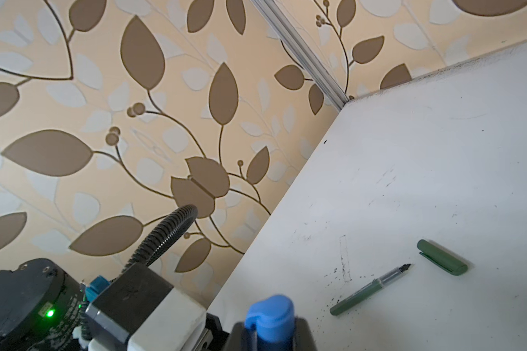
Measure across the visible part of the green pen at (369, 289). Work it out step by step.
Actual size ≈ 12.2 cm
Endpoints: (331, 314), (410, 263)
Size in pixels = √((410 - 331)² + (314 - 263)²) = 94 px
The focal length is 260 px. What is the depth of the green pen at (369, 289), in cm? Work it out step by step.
Distance from the camera = focal length × actual size / size in pixels = 260 × 12.2 / 94 = 33.7 cm
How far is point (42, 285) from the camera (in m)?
0.17
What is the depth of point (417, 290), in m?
0.30
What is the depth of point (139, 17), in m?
0.62
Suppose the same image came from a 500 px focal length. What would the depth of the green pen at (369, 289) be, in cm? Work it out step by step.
Distance from the camera = focal length × actual size / size in pixels = 500 × 12.2 / 94 = 64.9 cm
